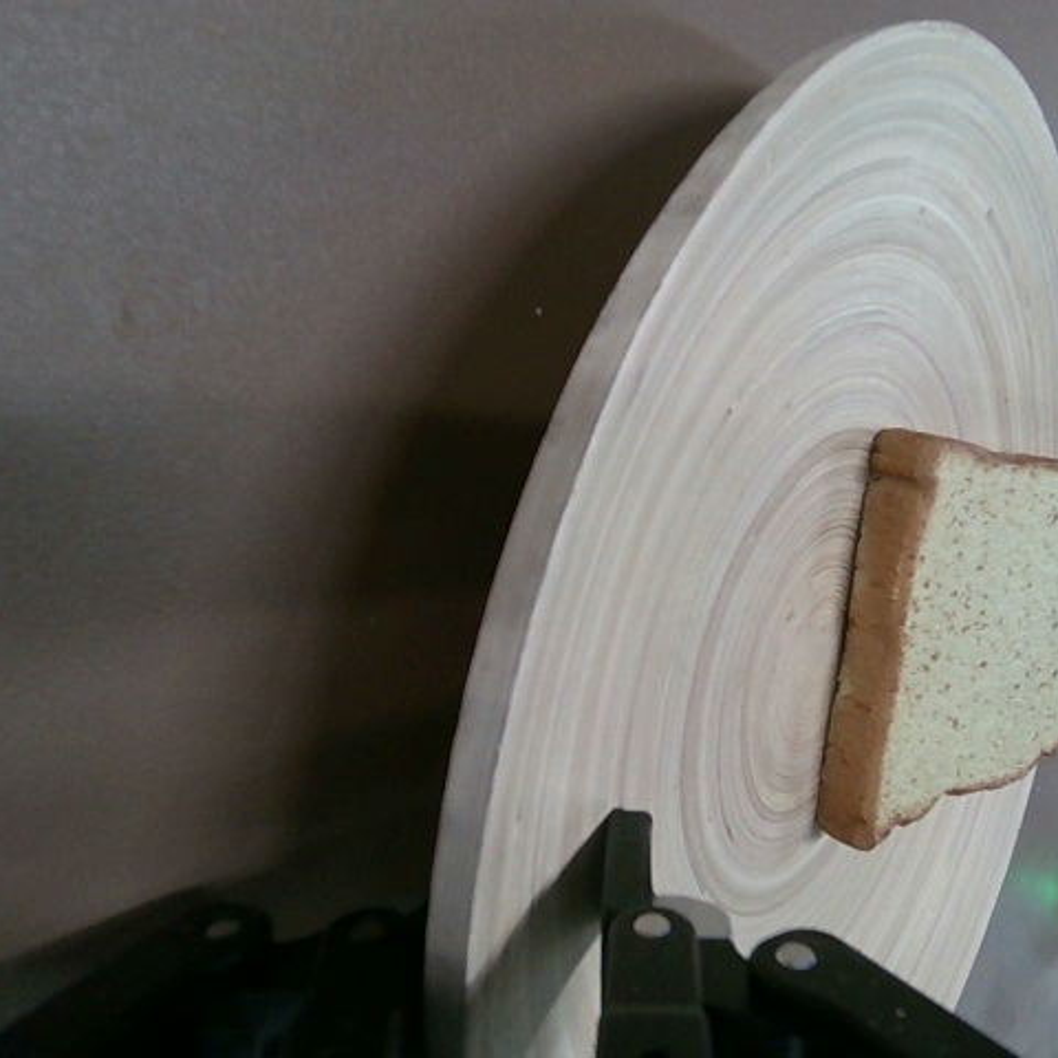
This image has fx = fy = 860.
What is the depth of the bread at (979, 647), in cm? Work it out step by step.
Physical size ≈ 10.0 cm
Opposite edges: (956, 793), (1010, 454)
Size in the image = √((1010 - 956)² + (793 - 454)²) = 343 px
Depth = focal length × physical size / size in the image = 860 × 10.0 / 343 = 25.1 cm
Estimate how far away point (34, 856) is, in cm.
10.3
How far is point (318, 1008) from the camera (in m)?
0.102
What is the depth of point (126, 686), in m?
0.107
